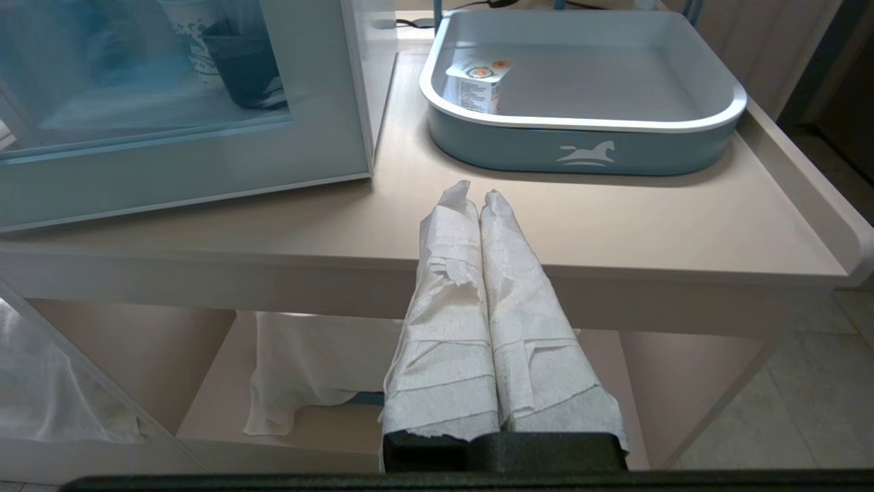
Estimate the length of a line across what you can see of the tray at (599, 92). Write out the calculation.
Actual size ≈ 34.5 cm
Endpoints: (423, 92), (745, 92)
Apparent size = 745 - 423 = 322 px
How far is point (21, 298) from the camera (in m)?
0.518
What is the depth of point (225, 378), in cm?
86.4
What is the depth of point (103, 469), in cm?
92.9
